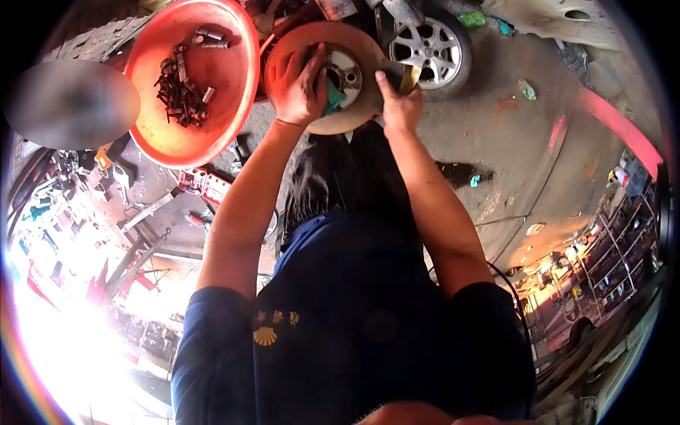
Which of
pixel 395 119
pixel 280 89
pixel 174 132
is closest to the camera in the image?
pixel 280 89

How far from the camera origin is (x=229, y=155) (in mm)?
1315

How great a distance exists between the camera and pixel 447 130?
1191mm

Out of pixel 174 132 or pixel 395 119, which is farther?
pixel 174 132

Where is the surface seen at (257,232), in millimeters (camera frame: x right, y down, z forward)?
(-136, 33, 346)

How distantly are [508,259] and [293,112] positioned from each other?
3.33 meters

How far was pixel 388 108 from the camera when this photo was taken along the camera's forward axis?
1.227ft

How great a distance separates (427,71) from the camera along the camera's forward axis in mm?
855

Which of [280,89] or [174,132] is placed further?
[174,132]

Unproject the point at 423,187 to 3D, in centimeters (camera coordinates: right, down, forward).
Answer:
(15.0, -4.5, 36.4)

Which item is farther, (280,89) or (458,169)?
(458,169)

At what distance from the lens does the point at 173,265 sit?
246.1 centimetres

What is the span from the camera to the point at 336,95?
1.203 ft

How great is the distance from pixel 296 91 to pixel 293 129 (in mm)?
73

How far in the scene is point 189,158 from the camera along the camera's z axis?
1.165 ft

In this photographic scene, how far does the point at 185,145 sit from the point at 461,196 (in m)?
1.84

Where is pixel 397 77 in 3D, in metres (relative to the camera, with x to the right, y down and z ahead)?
(0.116, -0.268, 0.361)

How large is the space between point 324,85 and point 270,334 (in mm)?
389

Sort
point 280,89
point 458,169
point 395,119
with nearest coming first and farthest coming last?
point 280,89 → point 395,119 → point 458,169

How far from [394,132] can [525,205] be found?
7.417 feet

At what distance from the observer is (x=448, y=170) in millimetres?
1441

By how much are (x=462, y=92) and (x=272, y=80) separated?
3.616ft

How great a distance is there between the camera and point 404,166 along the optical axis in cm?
38.7
